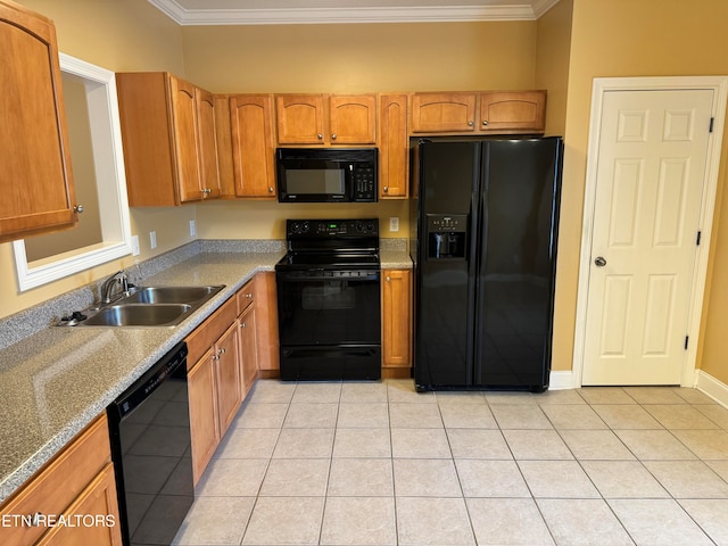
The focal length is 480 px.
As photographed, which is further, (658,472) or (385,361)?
(385,361)

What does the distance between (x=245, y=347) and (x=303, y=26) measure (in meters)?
2.47

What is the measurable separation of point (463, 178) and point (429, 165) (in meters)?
0.23

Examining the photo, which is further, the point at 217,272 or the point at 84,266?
the point at 217,272

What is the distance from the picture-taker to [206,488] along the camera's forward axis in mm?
2383

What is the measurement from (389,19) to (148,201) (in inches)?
89.2

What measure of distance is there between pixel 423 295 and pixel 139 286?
5.88ft

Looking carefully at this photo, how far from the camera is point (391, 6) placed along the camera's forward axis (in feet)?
11.6

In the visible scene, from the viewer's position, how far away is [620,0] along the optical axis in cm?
297

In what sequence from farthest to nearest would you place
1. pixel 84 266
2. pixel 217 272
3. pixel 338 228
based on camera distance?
pixel 338 228 → pixel 217 272 → pixel 84 266

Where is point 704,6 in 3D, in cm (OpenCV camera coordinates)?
(211, -165, 297)

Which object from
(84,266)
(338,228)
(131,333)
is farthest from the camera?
(338,228)

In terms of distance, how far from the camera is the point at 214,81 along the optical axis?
12.5 feet

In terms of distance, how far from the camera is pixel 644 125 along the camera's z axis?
3105 mm

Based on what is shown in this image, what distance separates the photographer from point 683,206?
3195 mm

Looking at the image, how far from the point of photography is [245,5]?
351 centimetres

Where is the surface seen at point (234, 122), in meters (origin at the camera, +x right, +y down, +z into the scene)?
(-0.95, -1.11, 3.52)

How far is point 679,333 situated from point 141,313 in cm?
352

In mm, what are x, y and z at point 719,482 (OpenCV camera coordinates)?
(1763, 1041, 2371)

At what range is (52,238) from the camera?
348 centimetres

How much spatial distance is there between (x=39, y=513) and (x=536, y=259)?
2.86 meters

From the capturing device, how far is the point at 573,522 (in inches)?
83.3

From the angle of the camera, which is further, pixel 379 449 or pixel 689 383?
pixel 689 383
